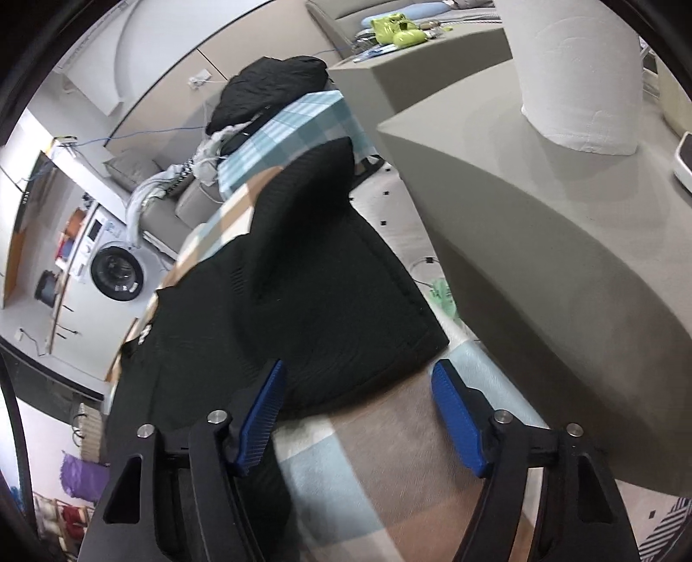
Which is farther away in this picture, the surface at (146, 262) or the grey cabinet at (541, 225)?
The surface at (146, 262) is the farther one.
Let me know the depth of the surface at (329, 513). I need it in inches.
Close to 4.7in.
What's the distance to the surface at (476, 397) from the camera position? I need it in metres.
Estimated at 0.085m.
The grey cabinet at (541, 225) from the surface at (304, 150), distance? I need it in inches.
Looks like 39.9in.
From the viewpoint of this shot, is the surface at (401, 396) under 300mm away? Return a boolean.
true
